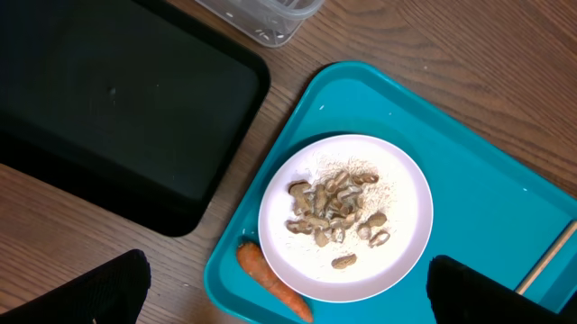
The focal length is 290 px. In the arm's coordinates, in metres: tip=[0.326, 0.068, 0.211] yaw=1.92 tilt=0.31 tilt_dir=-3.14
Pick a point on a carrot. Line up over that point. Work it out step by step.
Carrot: pixel (253, 264)
Going straight down, the gripper lands at: (267, 162)
Offset right in the picture ≈ -0.014 m
Offset up in the picture ≈ -0.101 m
Picture right, in the arm's axes = (cos(yaw), sin(yaw)) = (cos(1.92), sin(1.92)) = (-0.342, 0.940)
Picture up, in the arm's axes = (-sin(yaw), cos(yaw)) = (-0.940, -0.342)
Move = offset right × picture right + offset up × picture up = -0.014 × (-0.342, 0.940) + (-0.101) × (-0.940, -0.342) = (0.100, 0.021) m
Goal = tip + move = (0.326, 0.068) + (0.100, 0.021) = (0.426, 0.089) m
Length of the move = √(0.100² + 0.021²) = 0.102 m
Lined up already (within 0.02 m)? 0.102 ≥ 0.02, so no
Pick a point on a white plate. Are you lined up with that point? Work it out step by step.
White plate: pixel (347, 288)
Going straight down, the gripper lands at: (267, 162)
Offset right in the picture ≈ 0.090 m
Offset up in the picture ≈ -0.145 m
Picture right, in the arm's axes = (cos(yaw), sin(yaw)) = (cos(1.92), sin(1.92)) = (-0.342, 0.940)
Picture up, in the arm's axes = (-sin(yaw), cos(yaw)) = (-0.940, -0.342)
Move = offset right × picture right + offset up × picture up = 0.090 × (-0.342, 0.940) + (-0.145) × (-0.940, -0.342) = (0.106, 0.134) m
Goal = tip + move = (0.326, 0.068) + (0.106, 0.134) = (0.432, 0.202) m
Length of the move = √(0.106² + 0.134²) = 0.171 m
Lined up (within 0.02 m)? 0.171 ≥ 0.02, so no
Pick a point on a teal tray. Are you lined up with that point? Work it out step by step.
Teal tray: pixel (503, 211)
Going straight down, the gripper lands at: (267, 162)
Offset right in the picture ≈ 0.278 m
Offset up in the picture ≈ -0.063 m
Picture right, in the arm's axes = (cos(yaw), sin(yaw)) = (cos(1.92), sin(1.92)) = (-0.342, 0.940)
Picture up, in the arm's axes = (-sin(yaw), cos(yaw)) = (-0.940, -0.342)
Move = offset right × picture right + offset up × picture up = 0.278 × (-0.342, 0.940) + (-0.063) × (-0.940, -0.342) = (-0.036, 0.283) m
Goal = tip + move = (0.326, 0.068) + (-0.036, 0.283) = (0.290, 0.351) m
Length of the move = √((-0.036)² + 0.283²) = 0.285 m
Lined up (within 0.02 m)? 0.285 ≥ 0.02, so no
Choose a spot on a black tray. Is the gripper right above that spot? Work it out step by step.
Black tray: pixel (132, 94)
Going straight down, the gripper lands at: (267, 162)
Offset right in the picture ≈ -0.129 m
Offset up in the picture ≈ 0.066 m
Picture right, in the arm's axes = (cos(yaw), sin(yaw)) = (cos(1.92), sin(1.92)) = (-0.342, 0.940)
Picture up, in the arm's axes = (-sin(yaw), cos(yaw)) = (-0.940, -0.342)
Move = offset right × picture right + offset up × picture up = -0.129 × (-0.342, 0.940) + 0.066 × (-0.940, -0.342) = (-0.018, -0.144) m
Goal = tip + move = (0.326, 0.068) + (-0.018, -0.144) = (0.308, -0.076) m
Length of the move = √((-0.018)² + (-0.144)²) = 0.145 m
Lined up (within 0.02 m)? 0.145 ≥ 0.02, so no
